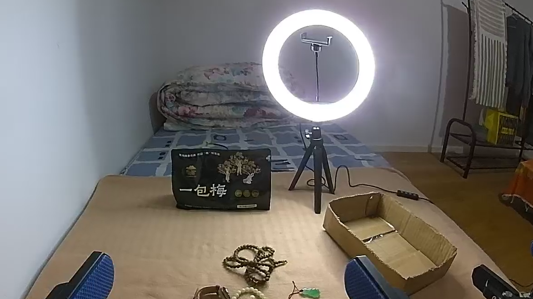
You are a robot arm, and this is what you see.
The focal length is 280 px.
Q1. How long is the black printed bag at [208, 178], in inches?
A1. 9.3 inches

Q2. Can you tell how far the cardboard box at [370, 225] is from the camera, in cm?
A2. 57.8 centimeters

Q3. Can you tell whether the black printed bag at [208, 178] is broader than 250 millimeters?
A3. no

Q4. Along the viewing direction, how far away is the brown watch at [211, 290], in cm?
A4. 43.2 centimeters

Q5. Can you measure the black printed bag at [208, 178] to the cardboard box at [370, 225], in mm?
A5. 400 millimeters

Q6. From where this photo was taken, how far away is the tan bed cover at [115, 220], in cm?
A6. 63.7 centimeters

